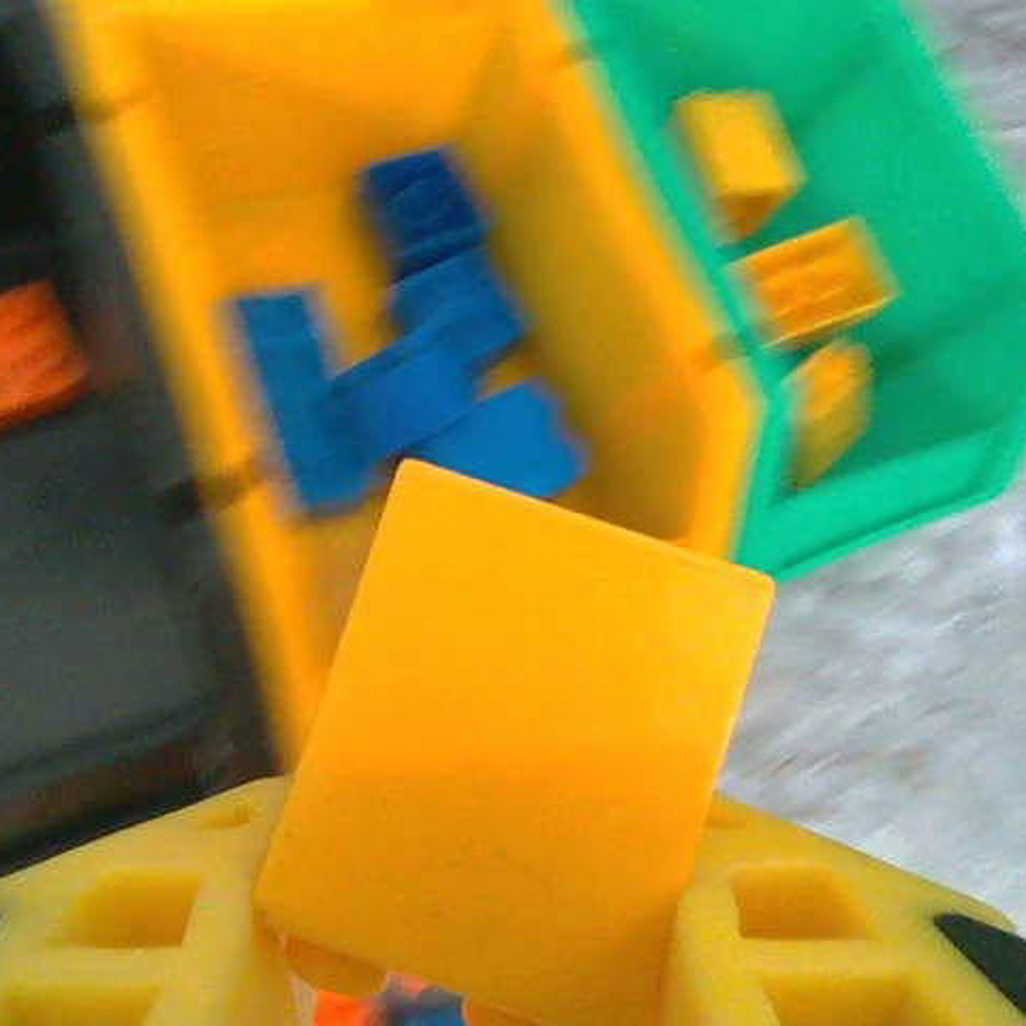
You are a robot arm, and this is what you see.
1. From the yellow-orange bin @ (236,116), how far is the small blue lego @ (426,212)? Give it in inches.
About 2.4 inches.
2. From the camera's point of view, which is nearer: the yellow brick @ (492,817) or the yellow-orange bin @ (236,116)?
The yellow brick.
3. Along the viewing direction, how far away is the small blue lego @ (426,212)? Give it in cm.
About 25.6 centimeters.
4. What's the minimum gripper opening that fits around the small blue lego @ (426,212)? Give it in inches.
About 1.2 inches.
